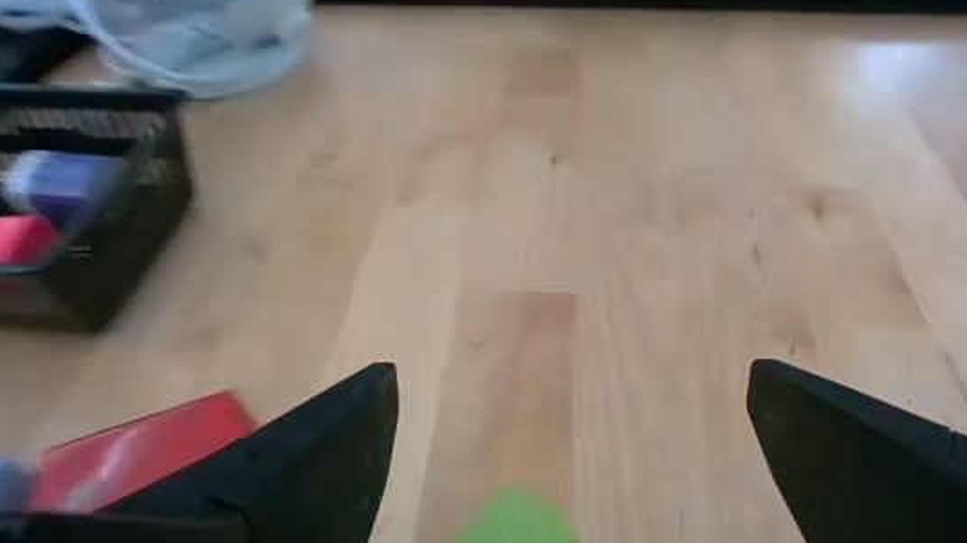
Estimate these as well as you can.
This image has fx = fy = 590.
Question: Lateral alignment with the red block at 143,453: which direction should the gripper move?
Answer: Left.

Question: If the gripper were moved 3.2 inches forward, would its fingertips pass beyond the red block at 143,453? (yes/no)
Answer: Yes.

